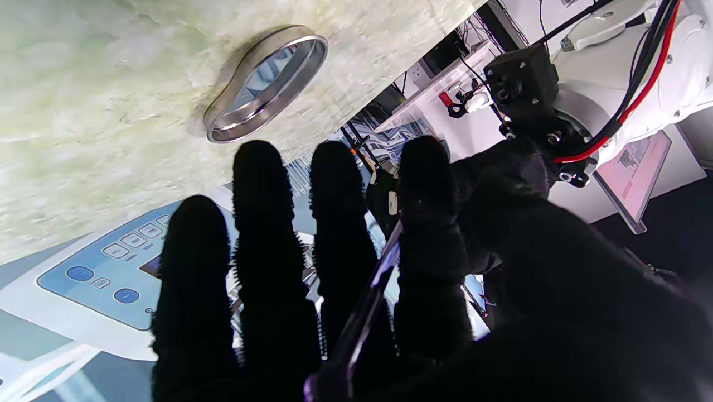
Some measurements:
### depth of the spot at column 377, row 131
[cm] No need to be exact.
199 centimetres

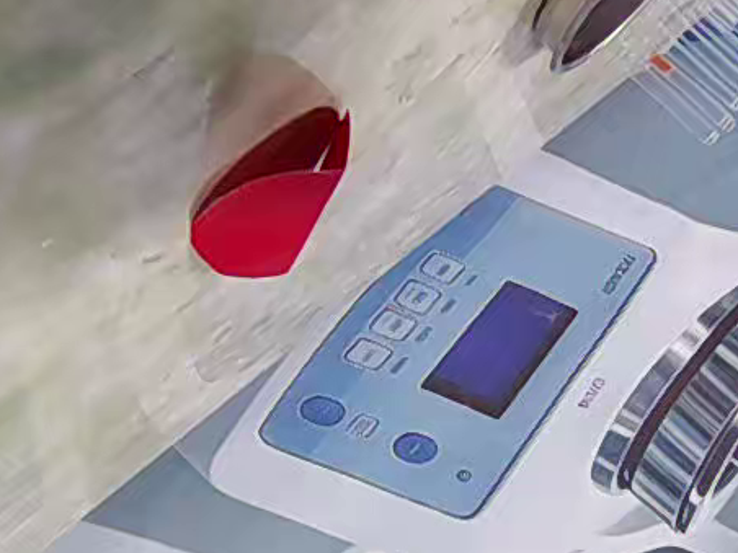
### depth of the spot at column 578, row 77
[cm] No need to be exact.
64 centimetres

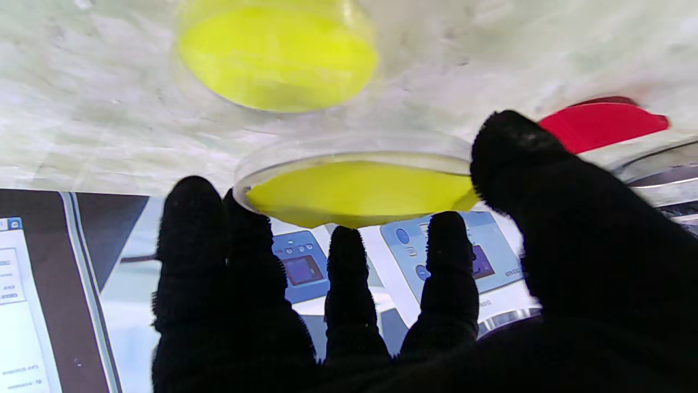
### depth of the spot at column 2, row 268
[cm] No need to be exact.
30 centimetres

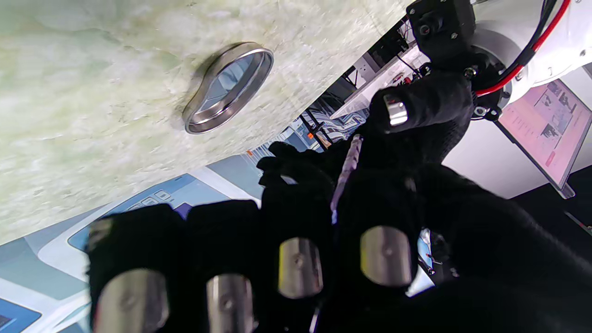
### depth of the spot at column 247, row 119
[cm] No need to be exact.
63 centimetres

